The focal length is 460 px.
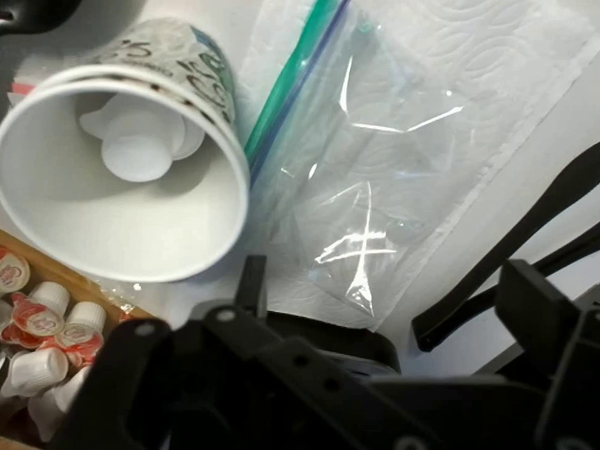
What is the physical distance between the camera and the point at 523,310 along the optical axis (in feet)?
0.472

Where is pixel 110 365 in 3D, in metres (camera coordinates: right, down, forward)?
(-0.040, 0.030, 0.096)

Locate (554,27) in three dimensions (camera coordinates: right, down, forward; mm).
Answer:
(142, -110, 257)

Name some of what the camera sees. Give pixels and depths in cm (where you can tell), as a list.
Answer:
- paper towel [524,68]: 27.1 cm
- clear plastic bag [355,187]

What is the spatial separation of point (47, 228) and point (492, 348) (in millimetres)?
408

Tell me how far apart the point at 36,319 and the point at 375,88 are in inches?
11.22

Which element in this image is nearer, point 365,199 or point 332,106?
point 332,106

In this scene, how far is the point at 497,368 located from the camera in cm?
45.9

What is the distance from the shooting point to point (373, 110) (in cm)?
28.2

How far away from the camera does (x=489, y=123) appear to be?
0.293 m

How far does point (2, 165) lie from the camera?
6.12 inches

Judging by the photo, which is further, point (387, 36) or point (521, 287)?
point (387, 36)

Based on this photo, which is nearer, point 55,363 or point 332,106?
point 332,106

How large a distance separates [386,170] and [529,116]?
94 millimetres

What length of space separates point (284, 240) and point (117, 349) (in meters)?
0.243

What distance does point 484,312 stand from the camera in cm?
40.9

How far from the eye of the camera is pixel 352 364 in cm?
38.7

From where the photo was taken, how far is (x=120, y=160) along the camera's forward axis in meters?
0.189
